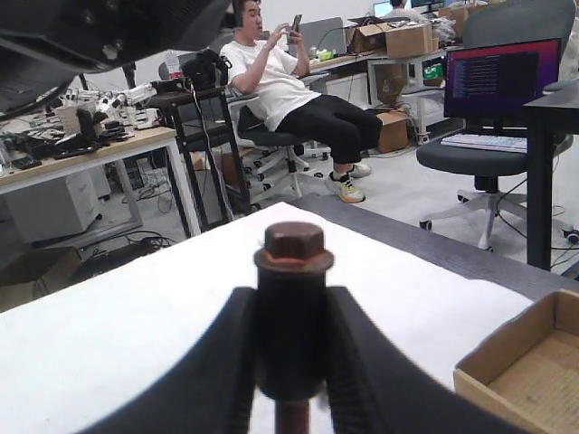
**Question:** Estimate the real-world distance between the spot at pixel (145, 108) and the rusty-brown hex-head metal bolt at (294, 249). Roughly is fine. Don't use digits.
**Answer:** seven feet

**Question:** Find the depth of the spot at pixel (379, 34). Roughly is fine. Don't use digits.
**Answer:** twelve feet

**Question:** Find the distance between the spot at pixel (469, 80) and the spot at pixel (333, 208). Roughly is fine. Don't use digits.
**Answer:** five feet

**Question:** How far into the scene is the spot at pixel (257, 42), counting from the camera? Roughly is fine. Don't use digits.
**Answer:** nine feet

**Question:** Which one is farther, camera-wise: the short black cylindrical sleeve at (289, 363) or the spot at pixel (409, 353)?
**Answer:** the spot at pixel (409, 353)

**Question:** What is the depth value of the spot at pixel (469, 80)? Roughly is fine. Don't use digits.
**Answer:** seven feet

